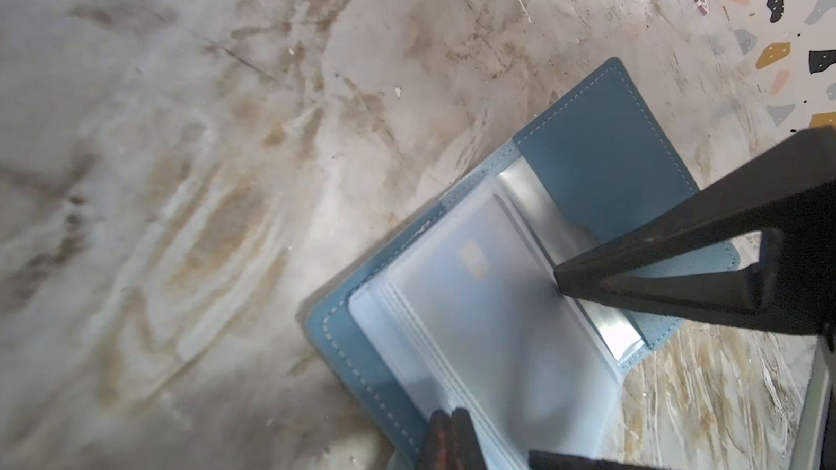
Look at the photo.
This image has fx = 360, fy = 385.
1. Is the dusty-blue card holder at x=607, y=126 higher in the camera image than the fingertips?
Yes.
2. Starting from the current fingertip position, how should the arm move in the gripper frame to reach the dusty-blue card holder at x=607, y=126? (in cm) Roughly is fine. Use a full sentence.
The gripper-frame move from the fingertips to the dusty-blue card holder at x=607, y=126 is 6 centimeters to the right, 6 centimeters up and 8 centimeters forward.
